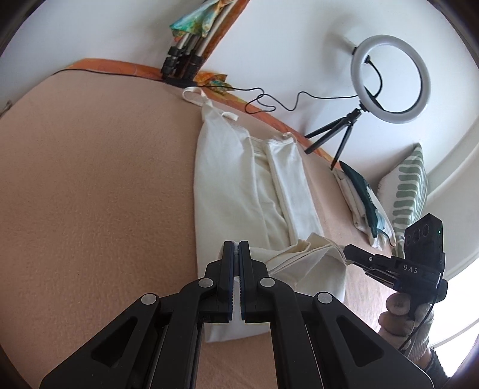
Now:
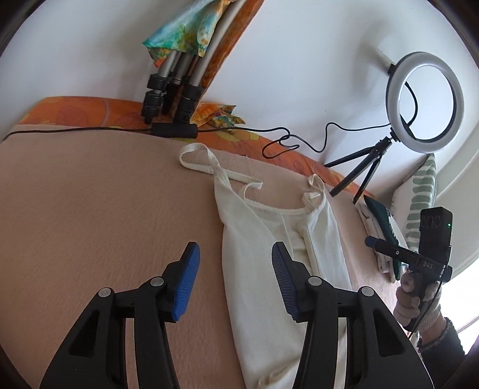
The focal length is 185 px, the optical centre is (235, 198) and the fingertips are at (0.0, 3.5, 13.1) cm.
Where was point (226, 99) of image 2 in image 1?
[220, 70]
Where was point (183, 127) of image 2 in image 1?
[187, 82]
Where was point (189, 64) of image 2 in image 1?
[196, 42]
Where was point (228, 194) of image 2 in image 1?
[209, 109]
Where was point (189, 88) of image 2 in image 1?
[195, 57]
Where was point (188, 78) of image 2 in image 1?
[194, 51]
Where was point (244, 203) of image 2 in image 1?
[219, 115]
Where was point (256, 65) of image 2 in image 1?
[243, 47]
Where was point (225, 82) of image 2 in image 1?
[220, 59]
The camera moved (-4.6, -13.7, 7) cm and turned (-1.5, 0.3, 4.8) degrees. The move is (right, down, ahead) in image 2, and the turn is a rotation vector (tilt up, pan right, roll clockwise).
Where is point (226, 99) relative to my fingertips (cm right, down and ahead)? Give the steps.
In image 1: (220, 70)
Lens distortion: too large to triangulate
Estimated depth ≈ 28.1 cm
Right of the camera ≈ -1.6 cm
Down from the camera ≈ -16.8 cm
Offset = (right, down, depth) - fingertips = (-1.6, -16.8, 28.1) - (0.0, 3.5, 13.1) = (-1.6, -20.3, 15.0) cm
Between the fingers? no
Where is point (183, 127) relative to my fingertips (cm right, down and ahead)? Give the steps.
In image 1: (187, 82)
Lens distortion: too large to triangulate
Estimated depth ≈ 23.9 cm
Right of the camera ≈ -7.4 cm
Down from the camera ≈ -10.0 cm
Offset = (right, down, depth) - fingertips = (-7.4, -10.0, 23.9) - (0.0, 3.5, 13.1) = (-7.4, -13.5, 10.8) cm
Between the fingers? no
